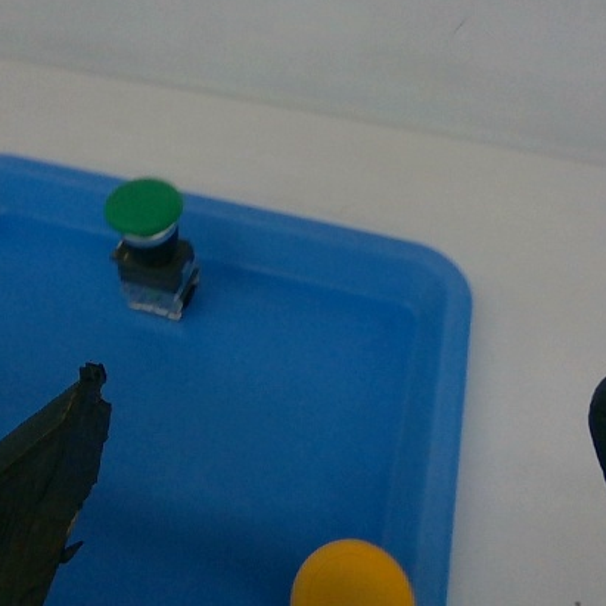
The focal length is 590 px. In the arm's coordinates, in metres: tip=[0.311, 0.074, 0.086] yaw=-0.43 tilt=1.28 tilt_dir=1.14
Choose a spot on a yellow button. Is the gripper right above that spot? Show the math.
Yellow button: at (350, 572)
Where the gripper would land: (317, 584)
Error right in the picture ≈ 0.010 m
Error up in the picture ≈ 0.004 m
Picture right, in the arm's axes = (cos(yaw), sin(yaw)) = (cos(-0.43), sin(-0.43)) = (0.909, -0.417)
Picture up, in the arm's axes = (-sin(yaw), cos(yaw)) = (0.417, 0.909)
Move = error right * picture right + error up * picture up = 0.010 * (0.909, -0.417) + 0.004 * (0.417, 0.909) = (0.011, -0.001) m
Target = tip + move = (0.311, 0.074) + (0.011, -0.001) = (0.322, 0.073) m
Length of the move = sqrt(0.011^2 + (-0.001)^2) = 0.011 m
Lined up (within 0.02 m)? 0.011 < 0.02, so yes
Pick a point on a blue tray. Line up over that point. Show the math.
Blue tray: at (288, 418)
Where the gripper would land: (317, 584)
Error right in the picture ≈ -0.011 m
Error up in the picture ≈ 0.094 m
Picture right, in the arm's axes = (cos(yaw), sin(yaw)) = (cos(-0.43), sin(-0.43)) = (0.909, -0.417)
Picture up, in the arm's axes = (-sin(yaw), cos(yaw)) = (0.417, 0.909)
Move = error right * picture right + error up * picture up = -0.011 * (0.909, -0.417) + 0.094 * (0.417, 0.909) = (0.029, 0.090) m
Target = tip + move = (0.311, 0.074) + (0.029, 0.090) = (0.340, 0.164) m
Length of the move = sqrt(0.029^2 + 0.090^2) = 0.095 m
Lined up before the move (within 0.02 m)? 0.095 >= 0.02, so no
